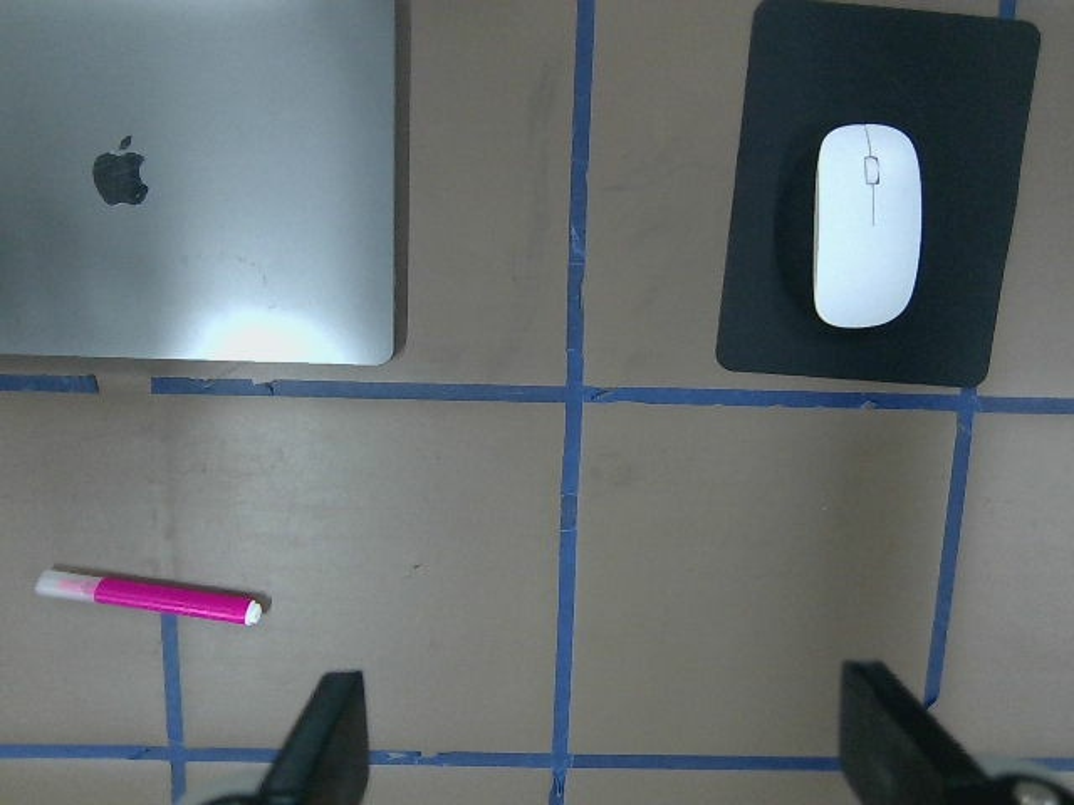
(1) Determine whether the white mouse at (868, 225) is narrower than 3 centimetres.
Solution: no
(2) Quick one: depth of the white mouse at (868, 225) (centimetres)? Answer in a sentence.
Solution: The white mouse at (868, 225) lies at roughly 42.4 centimetres from the camera.
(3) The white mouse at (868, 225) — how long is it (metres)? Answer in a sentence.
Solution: In real life, the white mouse at (868, 225) is about 0.112 metres long.
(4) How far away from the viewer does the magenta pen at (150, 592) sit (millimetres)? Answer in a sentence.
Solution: In this image, the depth of the magenta pen at (150, 592) is roughly 471 millimetres.
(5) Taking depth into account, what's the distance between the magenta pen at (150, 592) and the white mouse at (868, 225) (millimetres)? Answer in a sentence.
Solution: The segment joining the magenta pen at (150, 592) and the white mouse at (868, 225) has a length of 471 millimetres.
